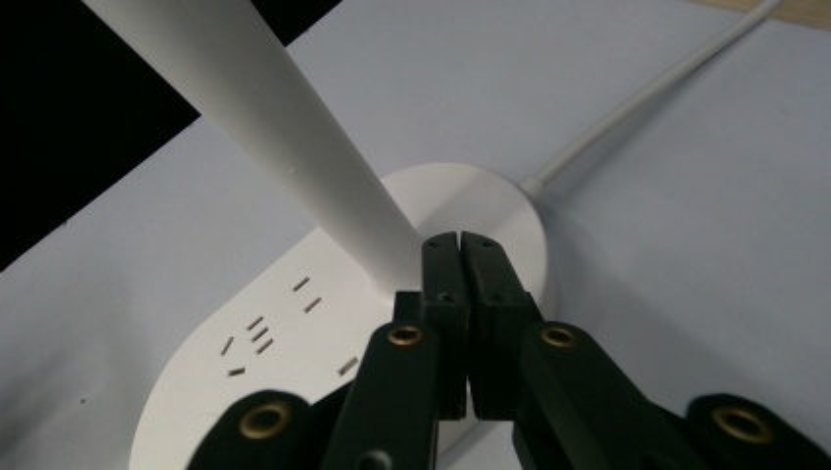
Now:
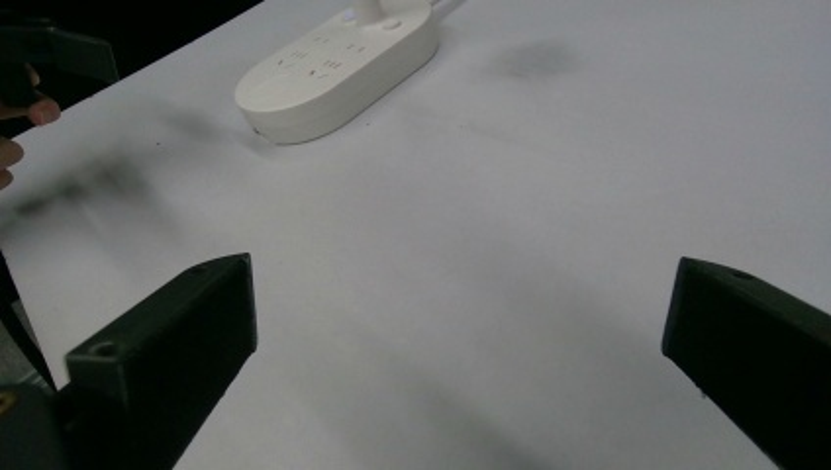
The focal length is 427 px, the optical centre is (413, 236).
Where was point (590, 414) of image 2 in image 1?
out of view
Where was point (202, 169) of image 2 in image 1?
out of view
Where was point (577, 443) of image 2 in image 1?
out of view
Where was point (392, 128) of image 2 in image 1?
out of view
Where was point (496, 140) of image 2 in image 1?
out of view
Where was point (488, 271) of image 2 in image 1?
out of view
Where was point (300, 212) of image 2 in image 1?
out of view
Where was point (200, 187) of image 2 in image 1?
out of view
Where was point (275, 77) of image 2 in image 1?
[204, 409]
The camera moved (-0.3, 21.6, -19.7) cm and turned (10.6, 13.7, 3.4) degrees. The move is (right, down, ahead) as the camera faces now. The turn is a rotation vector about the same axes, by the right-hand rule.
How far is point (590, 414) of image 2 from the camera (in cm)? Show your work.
Match in image 1: out of view, so can't triangulate
Depth ≈ 15.0 cm
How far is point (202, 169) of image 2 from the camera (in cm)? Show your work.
Match in image 1: out of view, so can't triangulate
Depth ≈ 31.7 cm
